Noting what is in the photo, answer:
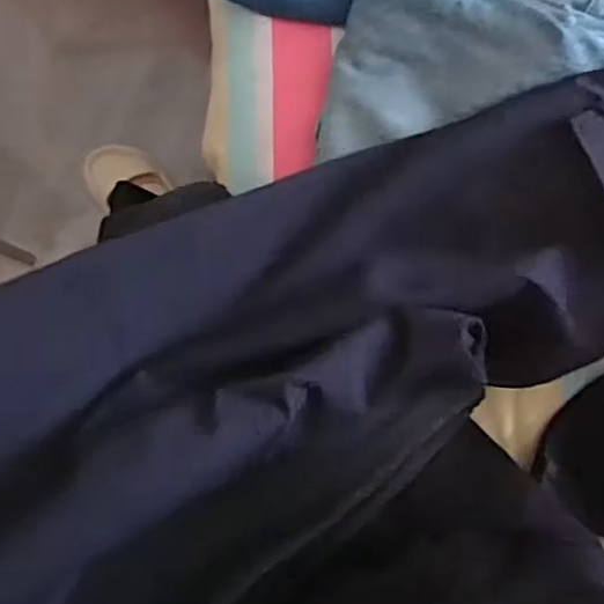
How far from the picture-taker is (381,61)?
56.7cm

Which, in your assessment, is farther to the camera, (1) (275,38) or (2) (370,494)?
(1) (275,38)

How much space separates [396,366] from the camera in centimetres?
45.8

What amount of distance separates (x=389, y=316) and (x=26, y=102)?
78.7 centimetres

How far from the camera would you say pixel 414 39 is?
0.56 meters

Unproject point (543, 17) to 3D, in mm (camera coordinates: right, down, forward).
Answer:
(175, -206, 530)

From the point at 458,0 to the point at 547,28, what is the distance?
0.223 ft

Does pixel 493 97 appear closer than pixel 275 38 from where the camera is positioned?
Yes

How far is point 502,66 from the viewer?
54.5 centimetres

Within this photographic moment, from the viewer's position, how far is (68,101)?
1034 millimetres

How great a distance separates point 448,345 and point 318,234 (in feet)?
0.42

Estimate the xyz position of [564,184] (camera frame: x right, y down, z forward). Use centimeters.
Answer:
(18.0, -8.0, 49.7)

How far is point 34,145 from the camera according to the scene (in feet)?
3.33

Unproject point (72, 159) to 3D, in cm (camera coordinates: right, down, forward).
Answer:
(-34.0, -20.8, 102.3)

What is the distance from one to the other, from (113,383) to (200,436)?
0.262 ft

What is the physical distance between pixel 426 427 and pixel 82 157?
75.3cm

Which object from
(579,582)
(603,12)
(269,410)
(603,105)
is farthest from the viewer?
(603,12)

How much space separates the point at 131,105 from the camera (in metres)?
1.05

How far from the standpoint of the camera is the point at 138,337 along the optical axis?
0.46 metres

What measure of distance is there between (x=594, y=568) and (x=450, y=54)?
1.263 feet

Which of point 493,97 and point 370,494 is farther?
point 493,97

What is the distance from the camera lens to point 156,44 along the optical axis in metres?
1.06

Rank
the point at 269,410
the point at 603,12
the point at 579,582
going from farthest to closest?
the point at 603,12 → the point at 579,582 → the point at 269,410
